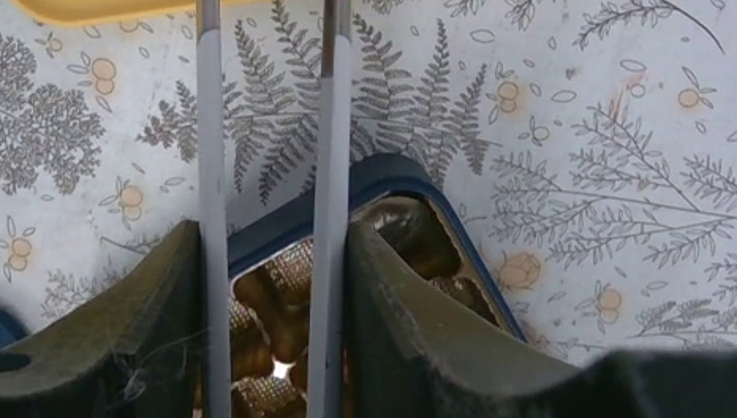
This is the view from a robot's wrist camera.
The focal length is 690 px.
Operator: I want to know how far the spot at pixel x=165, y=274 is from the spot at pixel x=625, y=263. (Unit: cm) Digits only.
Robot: 27.3
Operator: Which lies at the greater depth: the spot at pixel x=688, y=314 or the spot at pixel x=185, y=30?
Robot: spot at pixel x=688, y=314
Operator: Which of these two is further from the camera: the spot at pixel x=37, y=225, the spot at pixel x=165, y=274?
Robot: spot at pixel x=37, y=225
